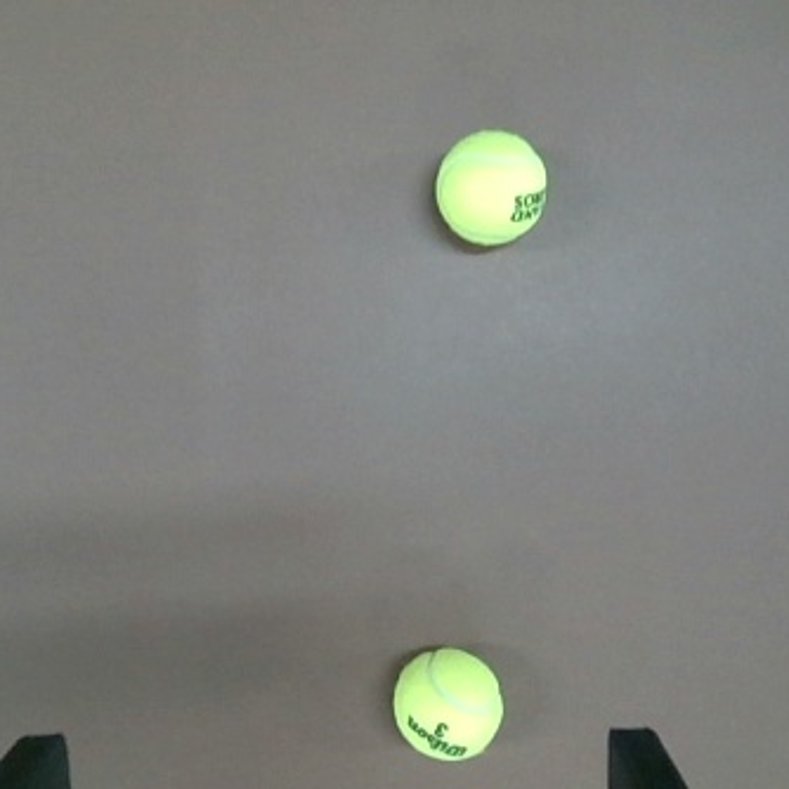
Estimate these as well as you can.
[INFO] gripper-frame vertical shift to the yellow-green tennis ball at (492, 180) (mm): 151 up
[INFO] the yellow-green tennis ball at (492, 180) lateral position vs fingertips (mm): 67 to the right
